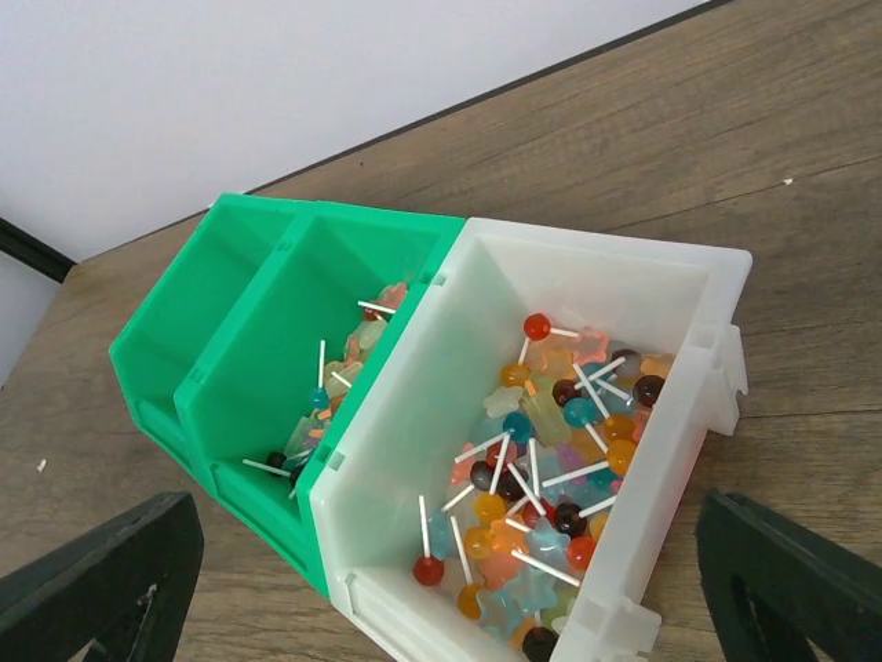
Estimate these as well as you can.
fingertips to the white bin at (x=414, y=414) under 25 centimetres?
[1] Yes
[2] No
[1] Yes
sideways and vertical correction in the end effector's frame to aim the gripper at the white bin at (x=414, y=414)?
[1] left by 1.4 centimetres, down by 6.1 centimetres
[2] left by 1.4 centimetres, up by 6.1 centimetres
[1] left by 1.4 centimetres, down by 6.1 centimetres
